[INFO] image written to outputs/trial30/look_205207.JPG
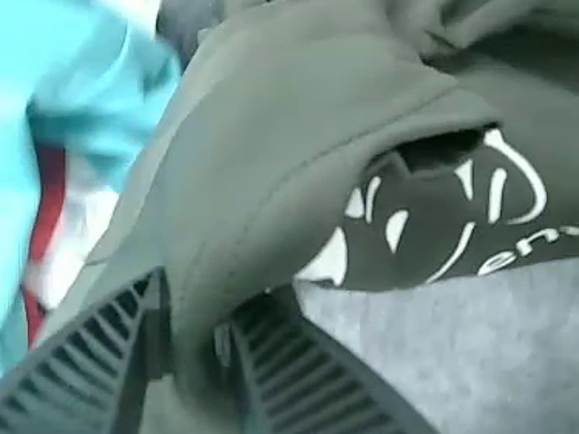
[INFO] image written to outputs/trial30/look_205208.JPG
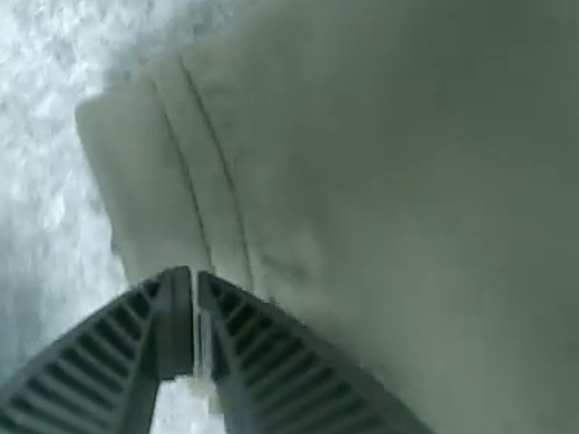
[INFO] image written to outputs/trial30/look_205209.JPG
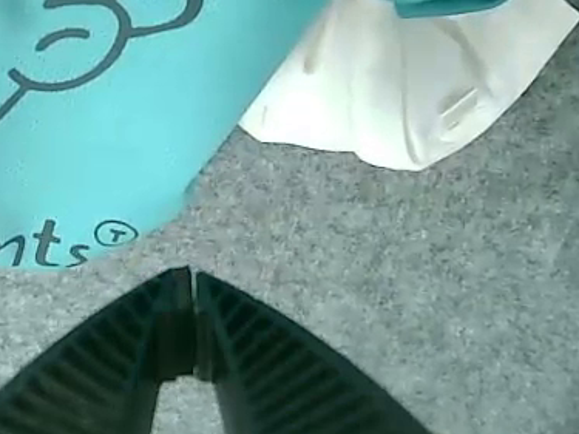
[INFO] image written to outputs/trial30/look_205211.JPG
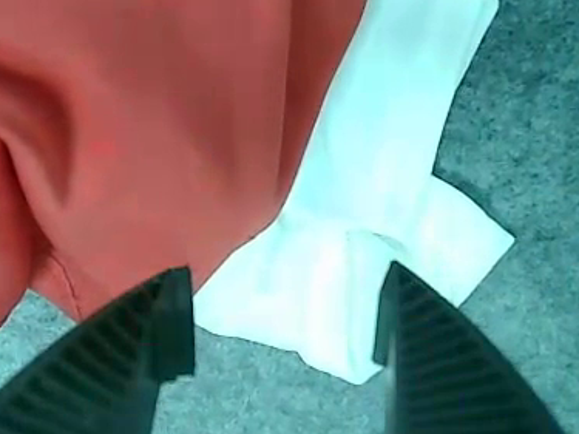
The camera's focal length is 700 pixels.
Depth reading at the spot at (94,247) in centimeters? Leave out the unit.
16.4
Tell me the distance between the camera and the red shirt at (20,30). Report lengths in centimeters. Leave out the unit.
11.4
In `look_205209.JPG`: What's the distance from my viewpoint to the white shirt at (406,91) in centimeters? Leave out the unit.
20.2
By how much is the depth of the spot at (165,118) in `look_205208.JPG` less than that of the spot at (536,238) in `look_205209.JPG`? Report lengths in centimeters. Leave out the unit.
8.1
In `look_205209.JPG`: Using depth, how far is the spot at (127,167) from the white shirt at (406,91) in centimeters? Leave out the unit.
8.5
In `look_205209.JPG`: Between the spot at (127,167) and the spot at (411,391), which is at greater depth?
spot at (411,391)
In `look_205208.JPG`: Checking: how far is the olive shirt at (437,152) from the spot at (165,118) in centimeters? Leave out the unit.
6.1
